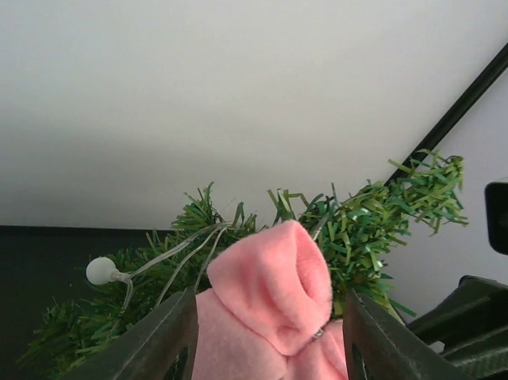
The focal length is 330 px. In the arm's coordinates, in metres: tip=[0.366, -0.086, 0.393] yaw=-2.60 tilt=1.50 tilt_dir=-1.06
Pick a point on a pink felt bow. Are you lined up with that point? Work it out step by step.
Pink felt bow: pixel (263, 315)
Going straight down, the gripper lands at: (225, 367)
Gap right in the picture ≈ 0.008 m
Gap up in the picture ≈ 0.016 m
Picture right, in the arm's axes = (cos(yaw), sin(yaw)) = (cos(-2.60), sin(-2.60)) = (-0.857, -0.516)
Picture up, in the arm's axes = (-sin(yaw), cos(yaw)) = (0.516, -0.857)
Move = gap right · picture right + gap up · picture up = 0.008 · (-0.857, -0.516) + 0.016 · (0.516, -0.857) = (0.001, -0.018) m
Target = tip + move = (0.366, -0.086) + (0.001, -0.018) = (0.367, -0.104) m
Length of the move = √(0.001² + (-0.018)²) = 0.018 m
Lined up (within 0.02 m)? 0.018 < 0.02, so yes
